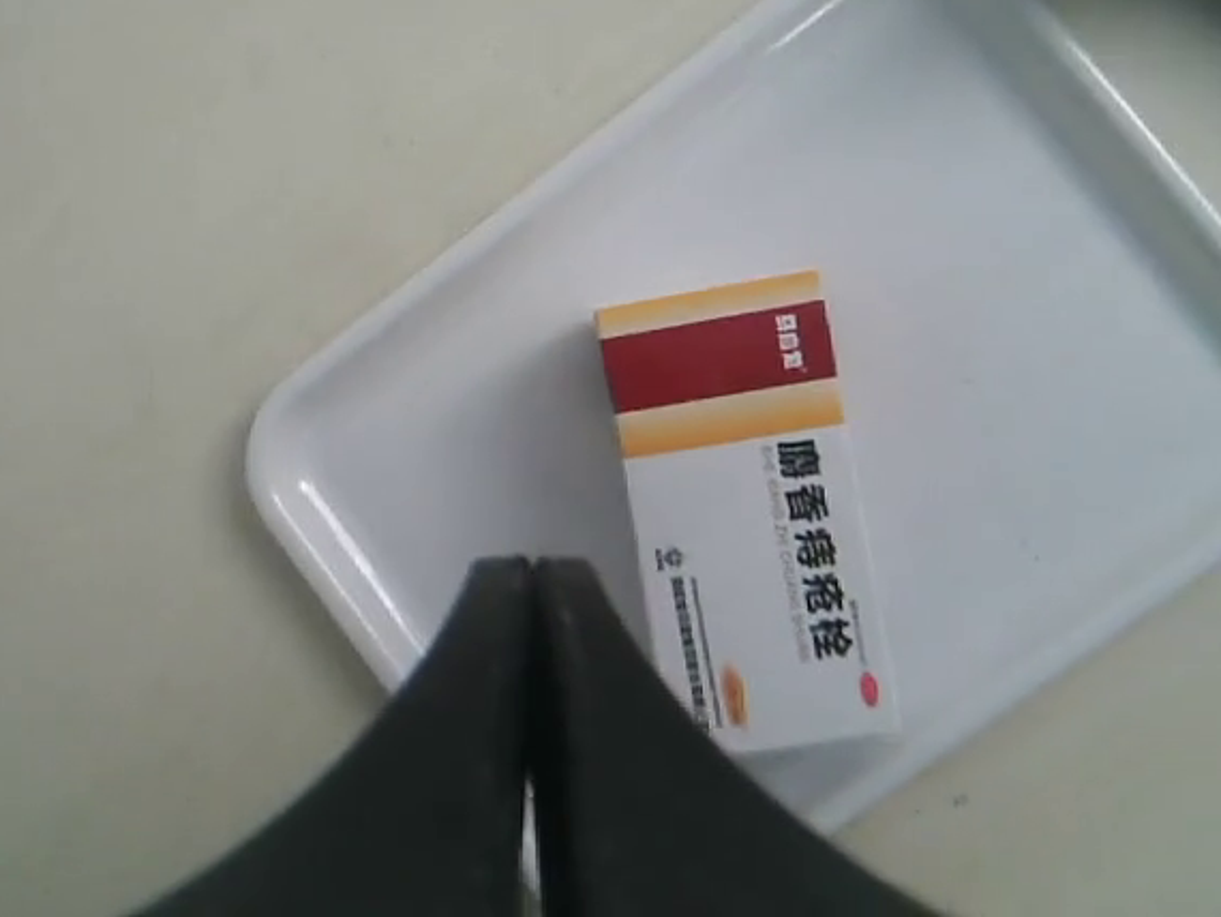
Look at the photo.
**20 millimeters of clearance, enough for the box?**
no

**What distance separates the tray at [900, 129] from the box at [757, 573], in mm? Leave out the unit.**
133

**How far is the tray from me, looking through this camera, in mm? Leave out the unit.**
300

